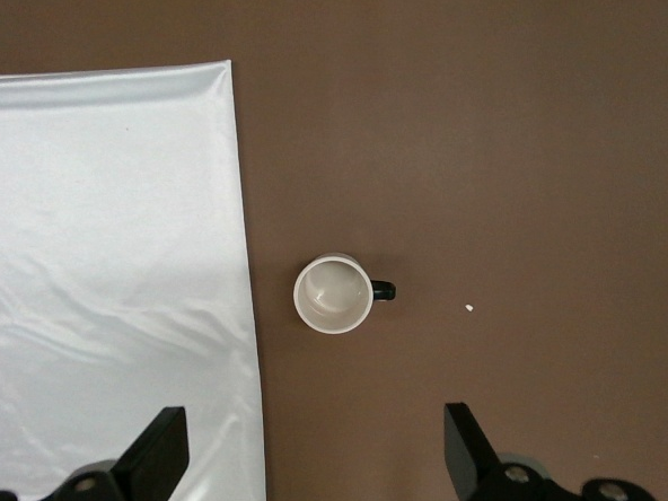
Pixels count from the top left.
The spot at pixel (221, 227) is at a depth of 60.5 centimetres.
From the lens, the spot at pixel (85, 322) is about 62.5 centimetres away.
The spot at pixel (210, 413) lies at roughly 63.2 centimetres from the camera.
